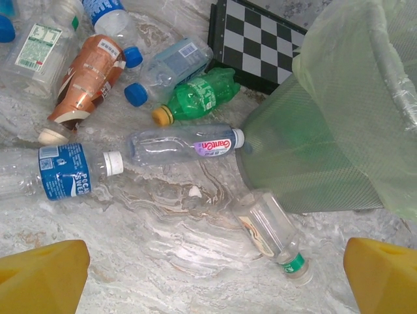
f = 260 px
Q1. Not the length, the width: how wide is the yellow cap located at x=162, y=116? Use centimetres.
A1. Close to 2.9 centimetres.

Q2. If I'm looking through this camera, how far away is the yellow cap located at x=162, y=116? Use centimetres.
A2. Maybe 37.2 centimetres.

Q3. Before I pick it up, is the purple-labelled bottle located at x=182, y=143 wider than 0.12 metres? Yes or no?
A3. No

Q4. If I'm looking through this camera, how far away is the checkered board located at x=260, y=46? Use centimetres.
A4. 50.7 centimetres.

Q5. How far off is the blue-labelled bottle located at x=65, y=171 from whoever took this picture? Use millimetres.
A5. Approximately 281 millimetres.

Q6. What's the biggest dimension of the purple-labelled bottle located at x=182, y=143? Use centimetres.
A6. Around 18.3 centimetres, longest side.

